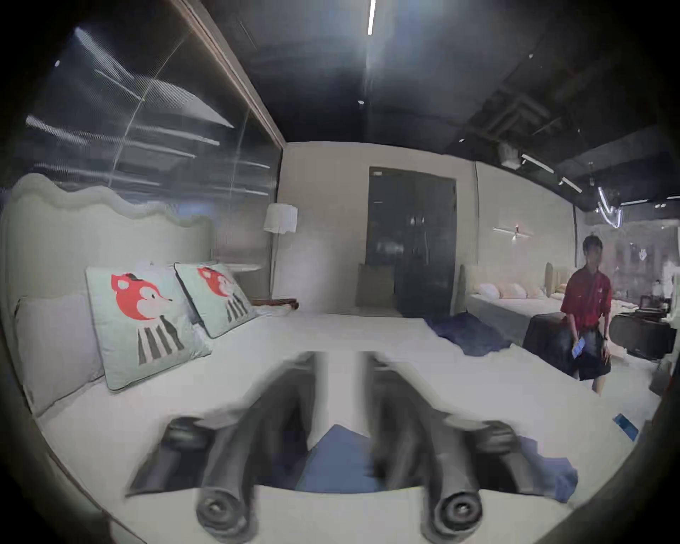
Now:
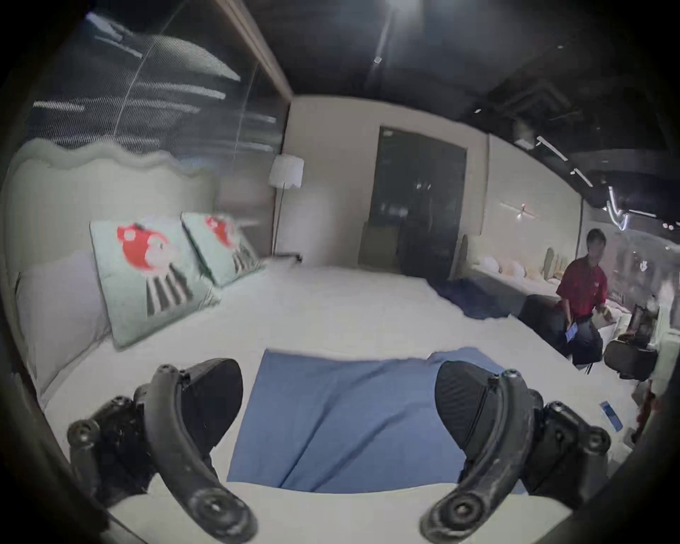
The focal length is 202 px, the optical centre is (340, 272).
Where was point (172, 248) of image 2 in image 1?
[164, 299]
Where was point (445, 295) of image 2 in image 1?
[443, 334]
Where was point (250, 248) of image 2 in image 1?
[244, 297]
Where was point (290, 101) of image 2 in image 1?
[282, 148]
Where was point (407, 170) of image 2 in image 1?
[399, 208]
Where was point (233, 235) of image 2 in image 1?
[226, 285]
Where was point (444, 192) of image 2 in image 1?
[437, 226]
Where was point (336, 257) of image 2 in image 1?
[334, 300]
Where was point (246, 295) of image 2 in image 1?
[238, 346]
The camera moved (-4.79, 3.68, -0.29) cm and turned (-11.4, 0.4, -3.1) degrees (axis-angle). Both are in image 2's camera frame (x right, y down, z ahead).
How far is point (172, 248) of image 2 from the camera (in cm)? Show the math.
Match in image 1: (164, 299)
Lens distortion: too large to triangulate
Estimated depth: about 53.1 cm
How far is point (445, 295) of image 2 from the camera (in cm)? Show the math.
Match in image 1: (443, 334)
Lens distortion: too large to triangulate
Estimated depth: about 96.7 cm
